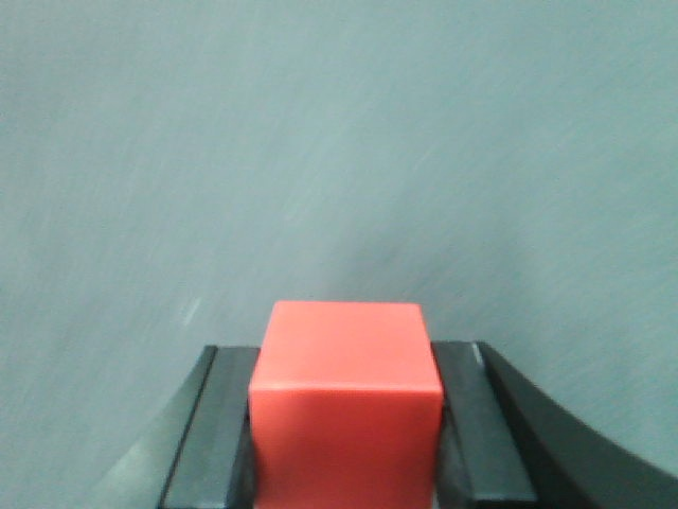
Depth of the surface at (x=435, y=323) from the viewer?
=> 23.9 cm
Depth of the surface at (x=555, y=116) from the viewer?
=> 27.7 cm
Depth of the surface at (x=46, y=371) from the viewer?
=> 24.8 cm
Depth of the surface at (x=237, y=84) from the viewer?
=> 31.0 cm
Depth of the surface at (x=609, y=301) from the viewer?
=> 23.4 cm
Depth of the surface at (x=99, y=446) from the viewer?
=> 23.1 cm
Depth of the surface at (x=398, y=444) from the viewer?
=> 9.4 cm
Can you measure the surface at (x=237, y=84) to the surface at (x=99, y=446)?
=> 20.4 cm
